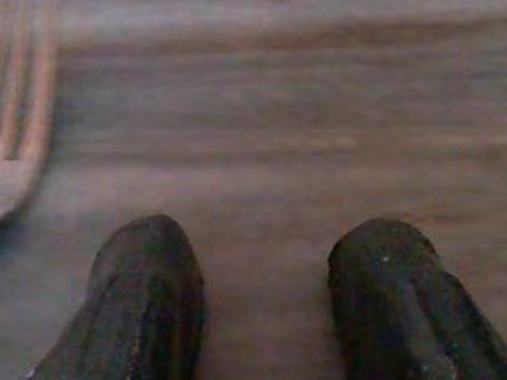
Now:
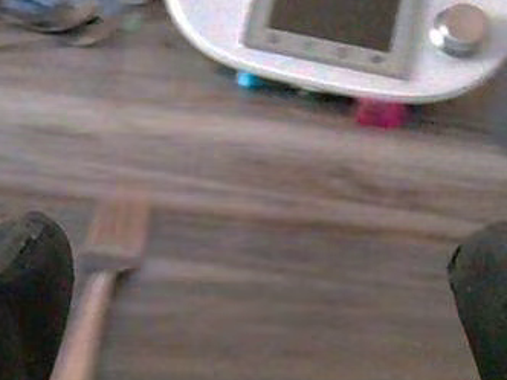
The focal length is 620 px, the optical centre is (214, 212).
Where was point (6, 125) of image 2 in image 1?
out of view
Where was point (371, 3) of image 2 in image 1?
out of view
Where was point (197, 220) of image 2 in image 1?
[106, 60]
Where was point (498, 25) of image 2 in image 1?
out of view
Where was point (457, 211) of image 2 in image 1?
out of view
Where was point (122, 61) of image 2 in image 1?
out of view
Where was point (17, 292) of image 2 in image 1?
on the gripper
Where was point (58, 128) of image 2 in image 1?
out of view
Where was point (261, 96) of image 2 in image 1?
out of view
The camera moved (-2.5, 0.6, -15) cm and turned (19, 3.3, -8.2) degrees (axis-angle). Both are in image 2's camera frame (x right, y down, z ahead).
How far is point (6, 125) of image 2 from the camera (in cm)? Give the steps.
In image 1: out of view, so can't triangulate
Depth ≈ 37.8 cm
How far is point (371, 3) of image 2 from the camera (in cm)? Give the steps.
In image 1: out of view, so can't triangulate
Depth ≈ 45.6 cm
